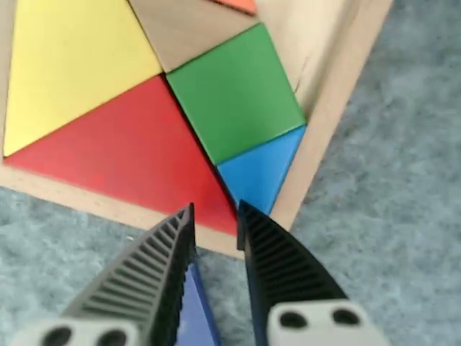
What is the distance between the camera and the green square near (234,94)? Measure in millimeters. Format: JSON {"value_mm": 108}
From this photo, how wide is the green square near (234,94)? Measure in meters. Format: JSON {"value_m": 0.04}
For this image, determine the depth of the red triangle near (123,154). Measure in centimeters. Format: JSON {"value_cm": 12}
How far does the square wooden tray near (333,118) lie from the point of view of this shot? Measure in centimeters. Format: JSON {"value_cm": 11}
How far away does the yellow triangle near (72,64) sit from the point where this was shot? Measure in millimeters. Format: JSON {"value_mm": 107}
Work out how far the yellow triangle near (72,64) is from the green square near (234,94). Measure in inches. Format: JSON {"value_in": 2}
